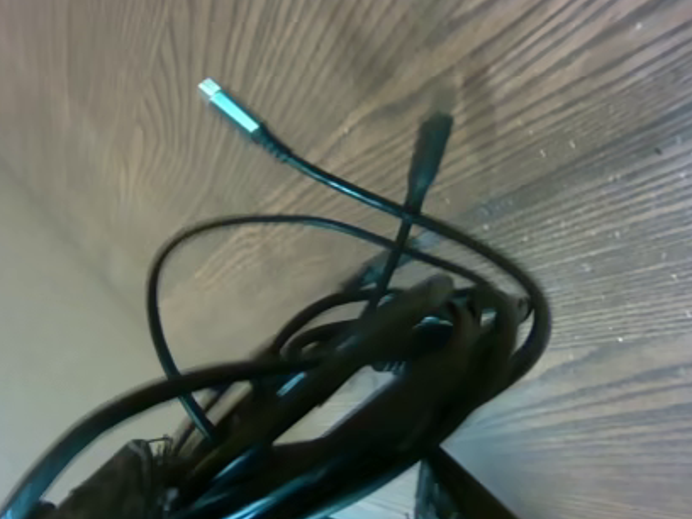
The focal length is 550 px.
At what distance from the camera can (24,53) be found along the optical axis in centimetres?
50.7

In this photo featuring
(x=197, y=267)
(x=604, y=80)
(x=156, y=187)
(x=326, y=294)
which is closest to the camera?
(x=604, y=80)

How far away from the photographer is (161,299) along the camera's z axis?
70.8cm

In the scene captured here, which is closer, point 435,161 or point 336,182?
point 435,161

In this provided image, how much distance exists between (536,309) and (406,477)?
1.076ft

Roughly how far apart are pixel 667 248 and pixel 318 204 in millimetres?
194

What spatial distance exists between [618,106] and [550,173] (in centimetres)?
3.9

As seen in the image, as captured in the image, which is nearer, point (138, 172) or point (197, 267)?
point (138, 172)

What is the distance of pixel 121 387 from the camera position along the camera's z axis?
32.16 inches

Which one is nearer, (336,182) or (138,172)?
(336,182)

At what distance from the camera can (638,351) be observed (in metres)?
0.264

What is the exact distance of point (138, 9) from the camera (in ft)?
1.131

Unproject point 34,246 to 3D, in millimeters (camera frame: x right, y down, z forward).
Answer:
(-482, -20, 811)

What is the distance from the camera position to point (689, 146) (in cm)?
19.5

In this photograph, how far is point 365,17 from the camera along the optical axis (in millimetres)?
243

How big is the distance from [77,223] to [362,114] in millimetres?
615

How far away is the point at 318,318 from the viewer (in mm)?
450

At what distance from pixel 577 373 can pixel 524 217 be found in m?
0.098

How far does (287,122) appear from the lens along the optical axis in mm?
321

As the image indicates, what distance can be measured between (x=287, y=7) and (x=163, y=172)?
244 millimetres

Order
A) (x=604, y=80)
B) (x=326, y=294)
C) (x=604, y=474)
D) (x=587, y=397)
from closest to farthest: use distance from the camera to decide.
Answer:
(x=604, y=80) < (x=587, y=397) < (x=604, y=474) < (x=326, y=294)

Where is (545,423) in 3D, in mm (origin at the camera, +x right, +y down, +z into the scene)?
(121, 100, 344)

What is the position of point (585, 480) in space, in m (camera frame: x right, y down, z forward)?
(0.149, 0.139, 0.353)
